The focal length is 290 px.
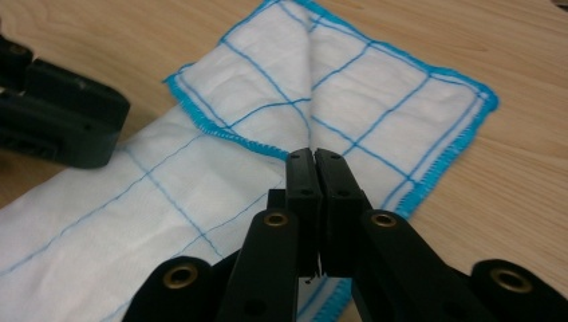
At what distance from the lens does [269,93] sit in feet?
0.565

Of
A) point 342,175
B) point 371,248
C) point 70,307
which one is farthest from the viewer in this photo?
point 70,307

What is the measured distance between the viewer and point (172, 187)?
156 mm

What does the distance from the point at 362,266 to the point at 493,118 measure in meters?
0.155

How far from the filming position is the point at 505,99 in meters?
0.180

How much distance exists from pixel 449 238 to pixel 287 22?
16.5 centimetres

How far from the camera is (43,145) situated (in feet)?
0.367

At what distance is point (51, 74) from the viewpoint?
132mm

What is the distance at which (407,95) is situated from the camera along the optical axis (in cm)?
18.3

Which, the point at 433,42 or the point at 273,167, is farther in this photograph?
the point at 433,42

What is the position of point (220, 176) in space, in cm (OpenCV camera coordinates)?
(-3.4, 0.8, 15.7)

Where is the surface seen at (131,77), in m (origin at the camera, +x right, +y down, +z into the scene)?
(-0.108, -0.059, 0.206)

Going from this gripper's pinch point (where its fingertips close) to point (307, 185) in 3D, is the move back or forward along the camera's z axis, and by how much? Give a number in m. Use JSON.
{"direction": "back", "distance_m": 0.029}

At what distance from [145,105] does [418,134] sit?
17.1cm

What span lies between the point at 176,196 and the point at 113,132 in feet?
0.148

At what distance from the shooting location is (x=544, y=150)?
6.25 inches

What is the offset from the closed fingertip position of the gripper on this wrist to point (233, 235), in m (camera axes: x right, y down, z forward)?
(-0.032, 0.028, 0.022)

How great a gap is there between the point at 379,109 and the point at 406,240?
13.0 cm

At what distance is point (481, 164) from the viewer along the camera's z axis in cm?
15.6

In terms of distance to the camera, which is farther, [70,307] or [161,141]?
[161,141]

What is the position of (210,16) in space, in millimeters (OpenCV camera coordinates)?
(-61, -120, 243)

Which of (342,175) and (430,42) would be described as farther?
(430,42)

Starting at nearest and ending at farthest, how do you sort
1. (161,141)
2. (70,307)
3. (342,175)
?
(342,175) < (70,307) < (161,141)

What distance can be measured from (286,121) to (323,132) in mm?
24

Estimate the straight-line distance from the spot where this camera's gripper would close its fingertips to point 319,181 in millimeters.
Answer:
20

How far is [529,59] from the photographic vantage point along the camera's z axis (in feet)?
0.650

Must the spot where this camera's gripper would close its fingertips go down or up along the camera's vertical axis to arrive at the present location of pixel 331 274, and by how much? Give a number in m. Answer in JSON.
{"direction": "down", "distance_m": 0.024}
